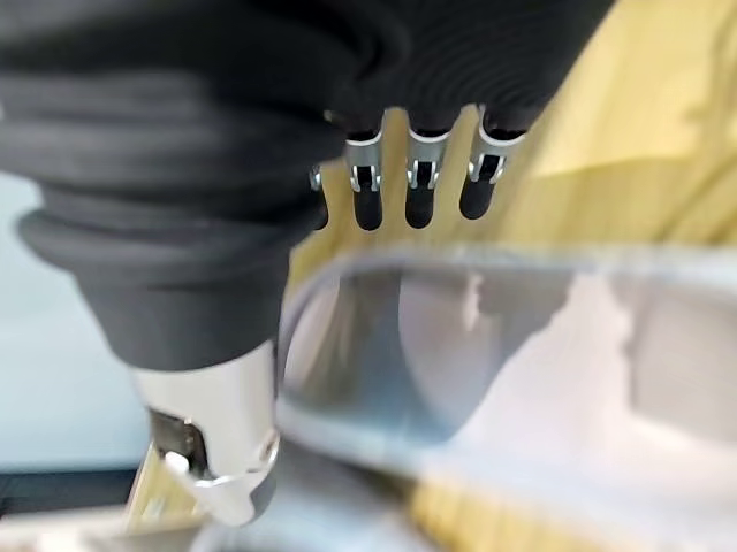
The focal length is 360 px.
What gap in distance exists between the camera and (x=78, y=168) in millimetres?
42

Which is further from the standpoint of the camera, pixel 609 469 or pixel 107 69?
pixel 609 469

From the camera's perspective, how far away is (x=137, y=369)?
0.058 m

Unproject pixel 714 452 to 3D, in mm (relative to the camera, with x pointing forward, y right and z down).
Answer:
(135, 137, 60)

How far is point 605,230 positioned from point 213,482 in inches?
7.78

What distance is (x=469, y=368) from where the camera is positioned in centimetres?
19.0

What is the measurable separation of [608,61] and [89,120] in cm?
25.1

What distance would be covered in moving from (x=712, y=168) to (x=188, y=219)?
207mm

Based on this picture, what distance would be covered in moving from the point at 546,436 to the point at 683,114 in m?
0.160

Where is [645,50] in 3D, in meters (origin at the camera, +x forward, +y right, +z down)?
(0.182, 0.149, -0.124)

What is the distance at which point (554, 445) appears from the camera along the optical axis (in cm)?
16.6

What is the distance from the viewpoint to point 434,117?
0.370 ft

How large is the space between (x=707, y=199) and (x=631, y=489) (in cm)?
12.5

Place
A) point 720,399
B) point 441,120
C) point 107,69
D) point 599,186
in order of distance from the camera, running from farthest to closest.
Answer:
1. point 599,186
2. point 720,399
3. point 441,120
4. point 107,69

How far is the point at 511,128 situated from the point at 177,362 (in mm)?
116

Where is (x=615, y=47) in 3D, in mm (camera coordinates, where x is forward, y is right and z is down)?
(193, 141, -132)

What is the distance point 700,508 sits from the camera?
13.3 cm

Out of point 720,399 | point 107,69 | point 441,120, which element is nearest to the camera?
point 107,69

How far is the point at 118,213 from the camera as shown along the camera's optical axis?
0.148ft

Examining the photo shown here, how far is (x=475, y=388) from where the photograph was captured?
0.187m

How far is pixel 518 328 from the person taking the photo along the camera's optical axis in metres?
0.182

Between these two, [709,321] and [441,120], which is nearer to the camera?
[441,120]

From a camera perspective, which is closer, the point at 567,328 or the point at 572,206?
the point at 567,328
